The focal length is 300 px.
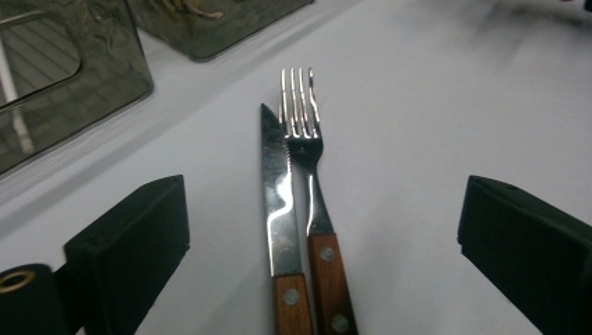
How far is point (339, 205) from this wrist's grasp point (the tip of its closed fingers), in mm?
45

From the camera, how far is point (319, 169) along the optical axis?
16.8 cm

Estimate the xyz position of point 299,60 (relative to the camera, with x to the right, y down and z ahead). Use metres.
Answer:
(0.003, -0.081, 0.229)

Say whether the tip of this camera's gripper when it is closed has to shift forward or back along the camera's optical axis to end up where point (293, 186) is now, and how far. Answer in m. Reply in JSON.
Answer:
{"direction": "forward", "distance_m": 0.046}

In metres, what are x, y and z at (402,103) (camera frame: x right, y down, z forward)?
(0.074, -0.044, 0.210)

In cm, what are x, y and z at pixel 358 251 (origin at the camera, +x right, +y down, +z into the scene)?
(2.9, 3.9, 14.1)

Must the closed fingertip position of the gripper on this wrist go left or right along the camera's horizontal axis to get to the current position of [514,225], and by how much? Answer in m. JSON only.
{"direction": "right", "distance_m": 0.042}

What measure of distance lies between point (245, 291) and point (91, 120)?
0.13 metres

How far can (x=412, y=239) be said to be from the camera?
0.15 meters

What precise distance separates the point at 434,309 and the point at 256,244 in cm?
8.2

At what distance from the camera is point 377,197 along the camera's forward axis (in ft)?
0.53

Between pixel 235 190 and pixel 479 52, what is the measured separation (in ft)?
0.81

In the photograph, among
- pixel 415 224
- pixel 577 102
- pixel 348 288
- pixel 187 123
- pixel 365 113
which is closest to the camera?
pixel 348 288

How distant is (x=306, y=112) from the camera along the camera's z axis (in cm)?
19.5

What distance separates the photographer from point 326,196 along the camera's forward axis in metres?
0.16

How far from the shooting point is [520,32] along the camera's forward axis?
11.53 inches

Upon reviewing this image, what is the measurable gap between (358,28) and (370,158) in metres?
0.15

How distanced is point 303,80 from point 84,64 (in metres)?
0.13

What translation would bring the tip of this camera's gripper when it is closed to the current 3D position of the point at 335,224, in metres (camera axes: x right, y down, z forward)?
(0.010, 0.020, 0.035)

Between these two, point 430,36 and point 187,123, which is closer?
point 187,123

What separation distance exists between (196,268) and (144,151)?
0.07m

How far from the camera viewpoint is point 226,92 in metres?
0.20

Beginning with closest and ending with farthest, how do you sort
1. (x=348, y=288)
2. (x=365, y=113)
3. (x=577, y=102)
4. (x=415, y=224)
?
1. (x=348, y=288)
2. (x=415, y=224)
3. (x=365, y=113)
4. (x=577, y=102)

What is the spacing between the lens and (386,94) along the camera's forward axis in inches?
8.47

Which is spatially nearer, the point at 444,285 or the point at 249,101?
the point at 444,285

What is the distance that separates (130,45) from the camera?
16.1 centimetres
